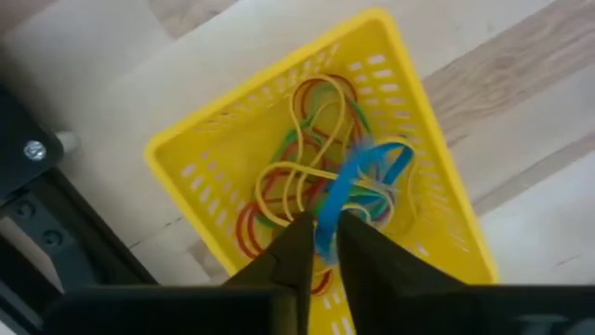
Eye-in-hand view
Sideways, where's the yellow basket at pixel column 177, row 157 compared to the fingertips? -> left: 6.5 cm
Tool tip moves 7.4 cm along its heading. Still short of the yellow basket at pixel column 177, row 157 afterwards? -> no
